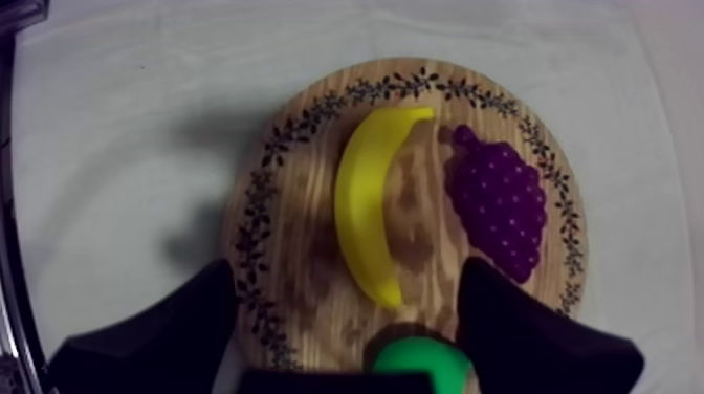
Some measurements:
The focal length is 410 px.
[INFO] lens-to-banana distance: 26.4cm.
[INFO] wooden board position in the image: column 284, row 178
